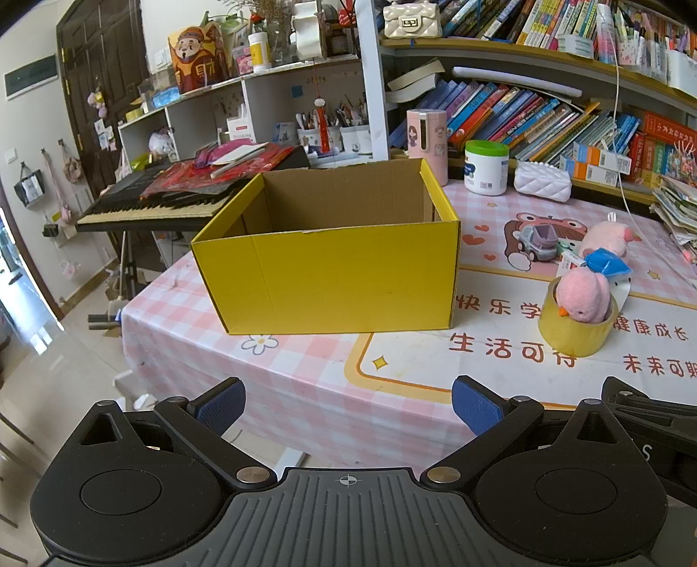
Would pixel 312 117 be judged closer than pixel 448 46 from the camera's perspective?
No

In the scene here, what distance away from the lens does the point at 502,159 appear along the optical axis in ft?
1.763

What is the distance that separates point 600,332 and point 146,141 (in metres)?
1.651

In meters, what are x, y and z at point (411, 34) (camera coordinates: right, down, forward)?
(0.130, -0.562, 0.508)

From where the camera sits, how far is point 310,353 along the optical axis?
311 millimetres

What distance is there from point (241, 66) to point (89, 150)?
1749 mm

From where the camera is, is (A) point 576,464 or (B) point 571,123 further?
(B) point 571,123

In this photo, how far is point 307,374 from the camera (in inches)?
11.44

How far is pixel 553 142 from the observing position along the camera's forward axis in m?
0.582

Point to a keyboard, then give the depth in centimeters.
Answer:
[153, 205], 76.7 centimeters

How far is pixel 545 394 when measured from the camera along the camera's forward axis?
0.240 m

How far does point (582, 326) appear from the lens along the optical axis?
242 mm

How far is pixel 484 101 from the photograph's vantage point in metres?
0.608

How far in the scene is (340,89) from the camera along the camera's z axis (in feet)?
2.937

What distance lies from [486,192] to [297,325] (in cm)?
47.5

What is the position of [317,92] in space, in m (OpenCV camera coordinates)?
(-0.111, -0.702, 0.931)

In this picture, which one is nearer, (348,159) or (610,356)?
(610,356)

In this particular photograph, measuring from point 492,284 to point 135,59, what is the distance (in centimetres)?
184.8
